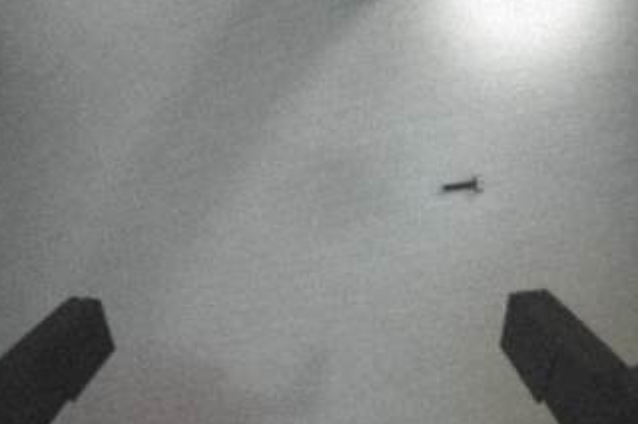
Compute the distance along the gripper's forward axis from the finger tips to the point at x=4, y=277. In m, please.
Approx. 0.184m.
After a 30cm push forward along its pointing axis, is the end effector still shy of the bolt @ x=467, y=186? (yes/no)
no
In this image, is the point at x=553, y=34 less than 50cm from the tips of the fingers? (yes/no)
yes
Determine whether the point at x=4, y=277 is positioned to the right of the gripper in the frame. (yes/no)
no
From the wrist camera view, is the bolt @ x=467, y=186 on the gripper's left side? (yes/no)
no
